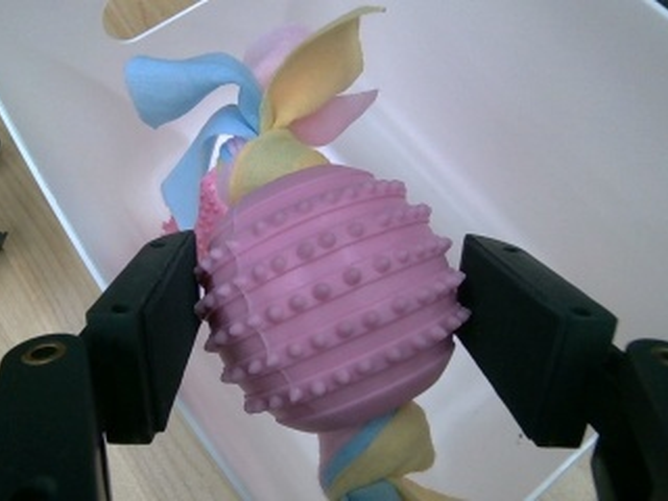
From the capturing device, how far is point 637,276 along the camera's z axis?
0.204 meters

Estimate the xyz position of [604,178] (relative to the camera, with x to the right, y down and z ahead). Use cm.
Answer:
(11.0, -3.0, 19.6)

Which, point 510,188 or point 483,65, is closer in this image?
point 483,65

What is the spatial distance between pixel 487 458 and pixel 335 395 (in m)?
0.150

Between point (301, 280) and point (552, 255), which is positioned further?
point (552, 255)

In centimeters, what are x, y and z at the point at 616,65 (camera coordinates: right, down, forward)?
(9.9, -6.5, 16.9)

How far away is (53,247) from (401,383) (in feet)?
0.861

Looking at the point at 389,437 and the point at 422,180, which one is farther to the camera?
the point at 422,180

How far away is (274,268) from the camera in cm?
8.0

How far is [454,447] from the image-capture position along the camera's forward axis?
0.229 m

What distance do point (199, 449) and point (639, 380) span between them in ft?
0.735

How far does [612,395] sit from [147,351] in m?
0.071

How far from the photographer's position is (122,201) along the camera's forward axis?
247 millimetres

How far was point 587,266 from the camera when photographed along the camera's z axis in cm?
22.6

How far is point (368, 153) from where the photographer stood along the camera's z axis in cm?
29.0

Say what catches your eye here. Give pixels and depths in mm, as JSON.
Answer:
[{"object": "pink studded ball", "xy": [330, 299], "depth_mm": 80}]

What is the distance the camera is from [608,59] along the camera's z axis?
0.169 meters

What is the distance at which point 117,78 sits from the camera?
22.1cm
